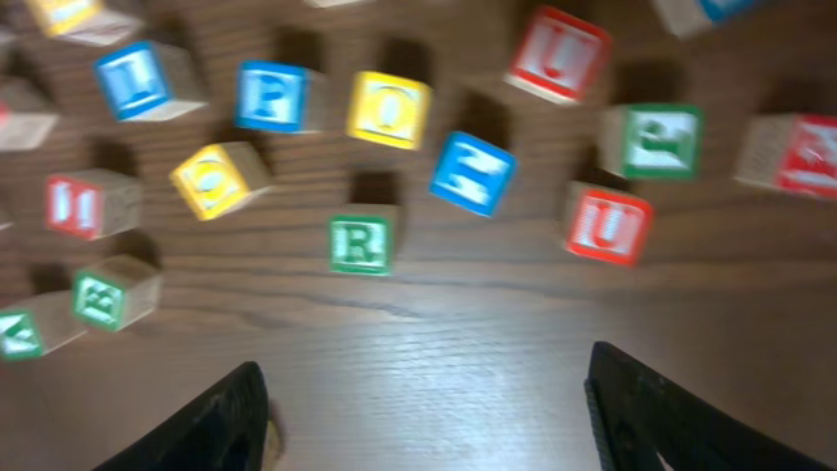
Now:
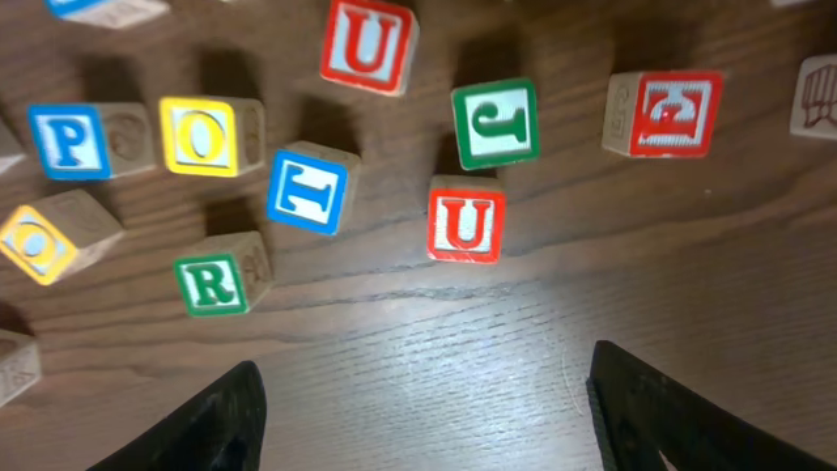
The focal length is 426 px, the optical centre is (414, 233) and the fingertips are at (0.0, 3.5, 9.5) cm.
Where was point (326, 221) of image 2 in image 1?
[486, 203]
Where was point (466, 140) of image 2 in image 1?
[626, 150]
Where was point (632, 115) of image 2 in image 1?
[780, 152]
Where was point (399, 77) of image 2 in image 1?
[585, 87]
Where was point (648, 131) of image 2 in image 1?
[795, 168]
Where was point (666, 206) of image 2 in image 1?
[782, 242]
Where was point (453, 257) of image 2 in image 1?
[591, 253]
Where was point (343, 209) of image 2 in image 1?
[503, 195]
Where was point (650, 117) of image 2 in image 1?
[799, 155]
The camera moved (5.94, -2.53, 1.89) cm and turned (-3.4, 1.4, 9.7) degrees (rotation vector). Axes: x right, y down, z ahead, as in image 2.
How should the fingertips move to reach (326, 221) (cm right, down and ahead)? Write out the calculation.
In image 1: (486, 203)
Lens distortion: small
With the camera's turn undone = (486, 203) rotated by (3.4, -1.4, -9.7) degrees = (468, 167)
Shift in x = 468 - 326 = 142 px
Pixels from centre = 468 - 414 = 54 px
Depth = (focal length * move right - pixels from centre * move ahead) / shift = (426 * 5.94 - 54 * 1.89) / 142 = (2530.44 - 102.06) / 142 = 2428.38 / 142 = 17.1 cm
Right of the camera = (x - centre x) * depth / focal length = (326 - 414) * 17.1 / 426 = -3.5 cm
Down from the camera = (y - centre y) * depth / focal length = (221 - 233) * 17.1 / 426 = -0.5 cm
Offset = (right, down, depth) - fingertips = (-3.5, -0.5, 17.1) - (0.0, 3.5, 9.5) = (-3.5, -4.0, 7.6) cm
Between the fingers? no
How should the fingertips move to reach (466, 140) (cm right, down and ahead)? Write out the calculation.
In image 1: (626, 150)
Lens distortion: small
With the camera's turn undone = (626, 150) rotated by (3.4, -1.4, -9.7) degrees = (597, 91)
Shift in x = 597 - 466 = 131 px
Pixels from centre = 597 - 414 = 183 px
Depth = (focal length * move right - pixels from centre * move ahead) / shift = (426 * 5.94 - 183 * 1.89) / 131 = (2530.44 - 345.87) / 131 = 2184.57 / 131 = 16.7 cm
Right of the camera = (x - centre x) * depth / focal length = (466 - 414) * 16.7 / 426 = 2.0 cm
Down from the camera = (y - centre y) * depth / focal length = (140 - 233) * 16.7 / 426 = -3.6 cm
Offset = (right, down, depth) - fingertips = (2.0, -3.6, 16.7) - (0.0, 3.5, 9.5) = (2.0, -7.1, 7.2) cm
Between the fingers? no
